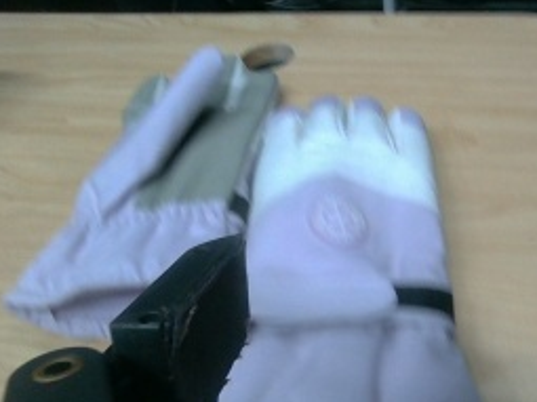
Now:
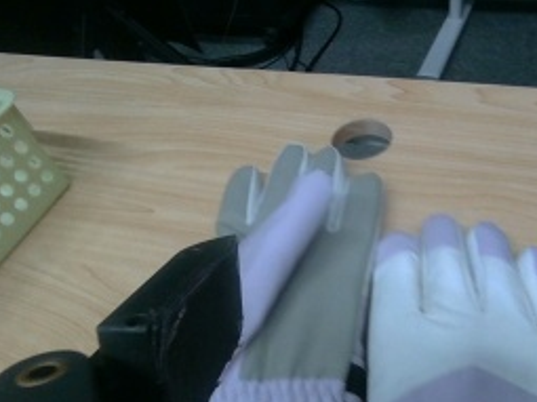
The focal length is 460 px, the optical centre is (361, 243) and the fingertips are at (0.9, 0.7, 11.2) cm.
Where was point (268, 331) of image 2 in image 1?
[163, 177]
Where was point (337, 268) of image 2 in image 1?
[230, 133]
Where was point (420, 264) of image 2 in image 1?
[302, 123]
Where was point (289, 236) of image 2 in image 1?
[183, 99]
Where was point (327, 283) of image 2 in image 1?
[219, 143]
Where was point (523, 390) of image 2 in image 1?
[380, 192]
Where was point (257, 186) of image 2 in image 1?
[165, 86]
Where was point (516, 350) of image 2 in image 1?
[376, 165]
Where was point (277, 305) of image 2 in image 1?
[173, 157]
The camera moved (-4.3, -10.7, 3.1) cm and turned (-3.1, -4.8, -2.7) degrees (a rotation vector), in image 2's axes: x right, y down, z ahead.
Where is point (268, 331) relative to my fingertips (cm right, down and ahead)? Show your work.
Match in image 1: (163, 177)
Lens distortion: small
With the camera's turn undone = (163, 177) rotated by (3.1, 4.8, 2.7) degrees = (209, 146)
Shift in y = 146 - 331 = -185 px
Pixels from centre = 146 - 243 = -97 px
Depth = (focal length · move down - pixels from centre · move ahead) / shift = (460 · (-10.7) - (-97) · 3.1) / (-185) = (-4922 - (-300.7)) / (-185) = -4621.3 / (-185) = 25.0 cm
Right of the camera = (x - centre x) · depth / focal length = (268 - 361) · 25.0 / 460 = -5.1 cm
Down from the camera = (y - centre y) · depth / focal length = (331 - 243) · 25.0 / 460 = 4.8 cm
Offset = (right, down, depth) - fingertips = (-5.1, 4.8, 25.0) - (0.9, 0.7, 11.2) = (-6.0, 4.1, 13.8) cm
Would closing now pinch that exact spot? no
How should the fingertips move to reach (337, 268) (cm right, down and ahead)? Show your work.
Match in image 1: (230, 133)
Lens distortion: small
With the camera's turn undone = (230, 133) rotated by (3.1, 4.8, 2.7) degrees = (275, 104)
Shift in y = 104 - 268 = -164 px
Pixels from centre = 104 - 243 = -139 px
Depth = (focal length · move down - pixels from centre · move ahead) / shift = (460 · (-10.7) - (-139) · 3.1) / (-164) = (-4922 - (-430.9)) / (-164) = -4491.1 / (-164) = 27.4 cm
Right of the camera = (x - centre x) · depth / focal length = (337 - 361) · 27.4 / 460 = -1.4 cm
Down from the camera = (y - centre y) · depth / focal length = (268 - 243) · 27.4 / 460 = 1.5 cm
Offset = (right, down, depth) - fingertips = (-1.4, 1.5, 27.4) - (0.9, 0.7, 11.2) = (-2.3, 0.8, 16.2) cm
Would closing now pinch that exact spot? no
